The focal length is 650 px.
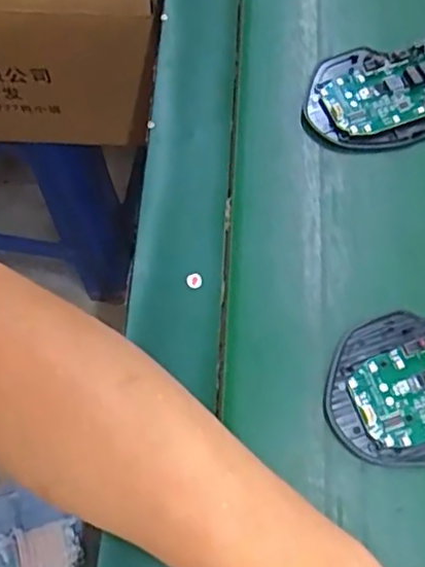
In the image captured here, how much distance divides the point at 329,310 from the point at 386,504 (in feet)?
0.32

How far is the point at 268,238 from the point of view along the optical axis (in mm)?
366

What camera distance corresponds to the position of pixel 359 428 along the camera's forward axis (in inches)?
12.73

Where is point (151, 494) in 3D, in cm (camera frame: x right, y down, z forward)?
(-2.4, 8.3, 26.8)

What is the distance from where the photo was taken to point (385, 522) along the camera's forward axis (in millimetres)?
314

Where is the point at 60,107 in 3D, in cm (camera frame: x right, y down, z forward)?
(-16.1, -18.8, 67.8)

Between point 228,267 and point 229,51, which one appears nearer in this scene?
point 228,267

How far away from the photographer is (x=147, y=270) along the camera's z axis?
35.4 centimetres

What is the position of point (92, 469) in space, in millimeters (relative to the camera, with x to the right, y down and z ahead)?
(-49, 75, 276)

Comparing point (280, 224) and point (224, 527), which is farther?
point (280, 224)

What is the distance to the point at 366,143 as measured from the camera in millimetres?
385

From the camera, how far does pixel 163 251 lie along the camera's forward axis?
35.7 centimetres

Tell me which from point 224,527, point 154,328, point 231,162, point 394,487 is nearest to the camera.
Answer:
point 224,527

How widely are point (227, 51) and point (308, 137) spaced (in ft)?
0.28

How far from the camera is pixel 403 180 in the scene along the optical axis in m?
0.38

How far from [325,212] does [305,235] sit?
0.064 feet

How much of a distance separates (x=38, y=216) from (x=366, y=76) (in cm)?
95.5

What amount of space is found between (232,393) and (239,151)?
5.71 inches

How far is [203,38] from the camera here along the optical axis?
1.375 ft

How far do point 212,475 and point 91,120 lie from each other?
517 mm

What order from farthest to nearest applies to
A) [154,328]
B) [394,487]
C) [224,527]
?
[154,328], [394,487], [224,527]

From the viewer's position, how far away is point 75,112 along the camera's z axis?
2.253 feet

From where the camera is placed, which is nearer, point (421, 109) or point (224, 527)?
point (224, 527)
